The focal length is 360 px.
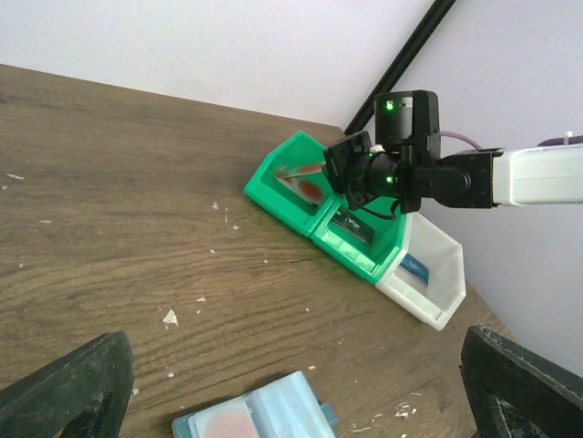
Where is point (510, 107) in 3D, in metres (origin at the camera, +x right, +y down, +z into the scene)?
(0.438, -0.233, 0.718)

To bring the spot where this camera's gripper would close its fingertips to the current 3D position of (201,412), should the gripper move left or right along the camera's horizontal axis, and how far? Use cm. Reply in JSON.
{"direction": "left", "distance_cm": 8.0}

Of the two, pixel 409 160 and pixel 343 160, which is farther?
pixel 343 160

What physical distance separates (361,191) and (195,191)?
0.239m

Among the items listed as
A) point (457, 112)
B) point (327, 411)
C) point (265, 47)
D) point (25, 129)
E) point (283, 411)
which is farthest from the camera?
point (457, 112)

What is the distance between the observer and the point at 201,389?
33.3cm

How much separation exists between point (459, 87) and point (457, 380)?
2.022ft

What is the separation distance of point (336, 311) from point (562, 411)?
0.440 metres

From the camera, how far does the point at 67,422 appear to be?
72mm

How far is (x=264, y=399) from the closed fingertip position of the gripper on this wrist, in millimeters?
280

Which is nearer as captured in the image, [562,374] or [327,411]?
[562,374]

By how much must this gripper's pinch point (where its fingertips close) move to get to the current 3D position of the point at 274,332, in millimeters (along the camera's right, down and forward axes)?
(-25, 94, 323)

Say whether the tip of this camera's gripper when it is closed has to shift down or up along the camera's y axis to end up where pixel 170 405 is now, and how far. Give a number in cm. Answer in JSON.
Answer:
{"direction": "down", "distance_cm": 12.6}

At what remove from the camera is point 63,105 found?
50.7 cm

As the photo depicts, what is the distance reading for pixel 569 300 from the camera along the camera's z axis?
0.656 metres

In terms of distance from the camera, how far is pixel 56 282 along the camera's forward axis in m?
0.335

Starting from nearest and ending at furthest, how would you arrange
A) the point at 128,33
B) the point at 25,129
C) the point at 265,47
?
the point at 25,129
the point at 128,33
the point at 265,47

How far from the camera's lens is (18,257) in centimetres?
33.4

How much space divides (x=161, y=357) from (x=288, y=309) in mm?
167

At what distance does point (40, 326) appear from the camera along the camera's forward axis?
30.4cm

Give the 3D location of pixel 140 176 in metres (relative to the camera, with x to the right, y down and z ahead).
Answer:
(-0.211, -0.062, 0.486)

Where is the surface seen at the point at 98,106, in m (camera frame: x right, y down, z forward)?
(-0.303, -0.178, 0.545)

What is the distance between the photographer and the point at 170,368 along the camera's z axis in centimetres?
33.3

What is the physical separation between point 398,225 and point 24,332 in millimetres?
500

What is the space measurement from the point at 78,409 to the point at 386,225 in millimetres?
617

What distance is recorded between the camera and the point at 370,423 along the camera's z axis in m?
0.397

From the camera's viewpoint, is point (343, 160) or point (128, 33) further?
point (128, 33)
